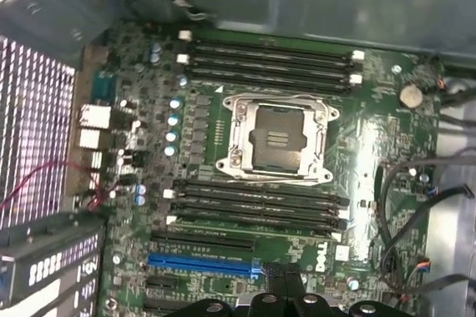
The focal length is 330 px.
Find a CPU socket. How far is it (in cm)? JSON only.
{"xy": [277, 142], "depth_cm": 29.2}
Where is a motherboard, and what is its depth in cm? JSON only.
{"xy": [253, 139], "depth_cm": 29.1}
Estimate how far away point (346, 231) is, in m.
0.294
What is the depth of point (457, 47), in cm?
27.7
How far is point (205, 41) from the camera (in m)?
0.290
